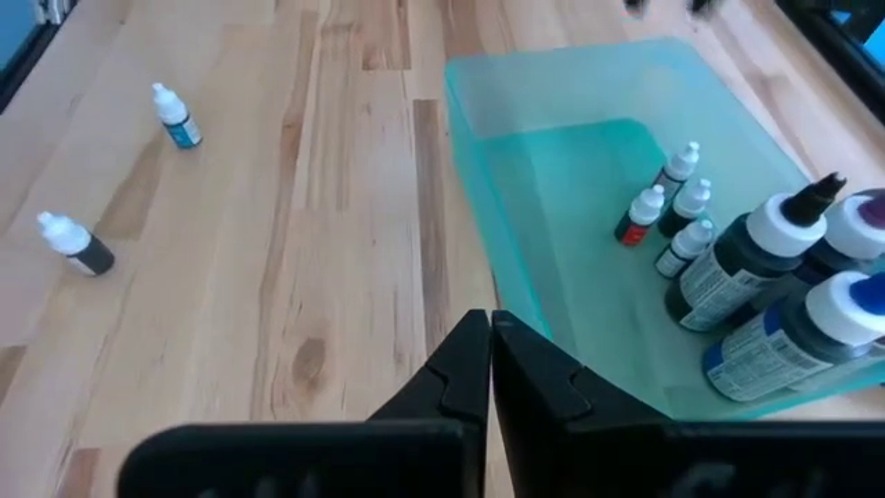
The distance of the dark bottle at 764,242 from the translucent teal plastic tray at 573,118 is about 7.6 inches.
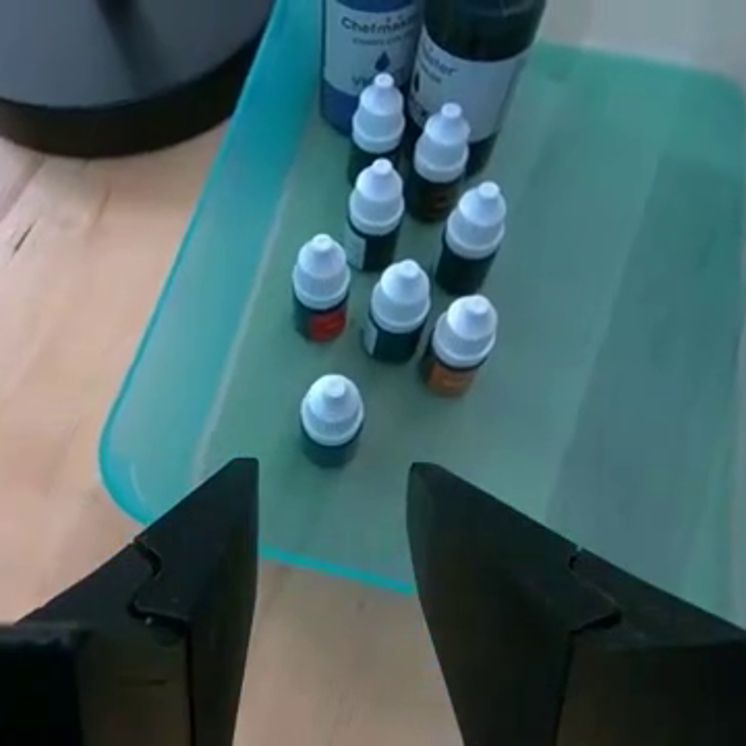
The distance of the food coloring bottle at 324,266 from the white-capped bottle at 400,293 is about 1.0 inches.
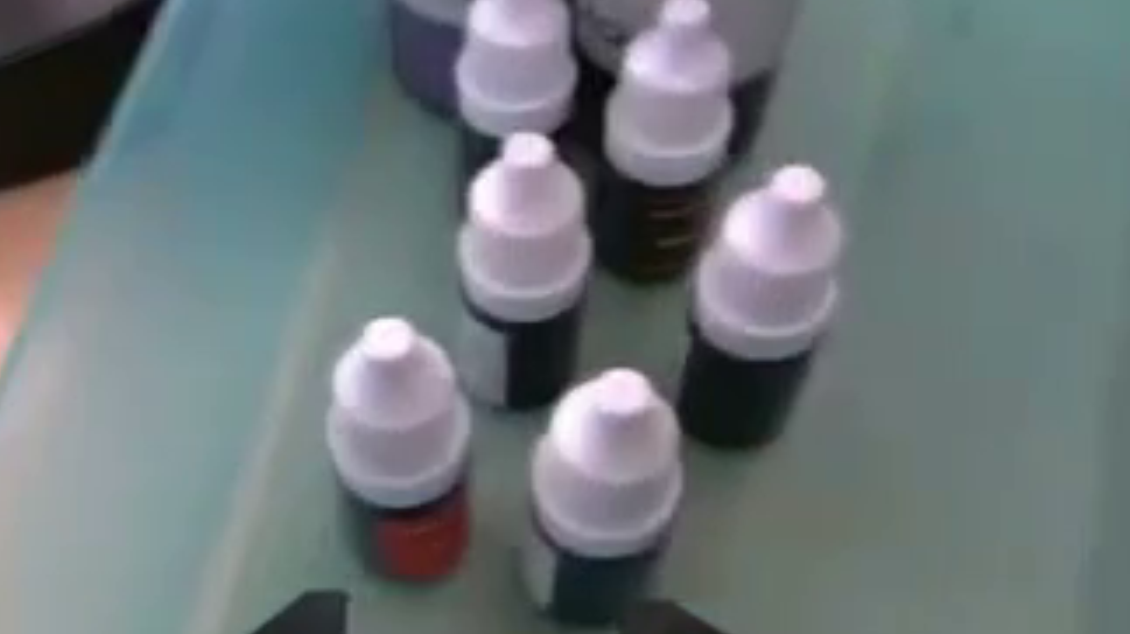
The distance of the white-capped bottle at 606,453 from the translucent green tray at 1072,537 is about 3.2 inches.
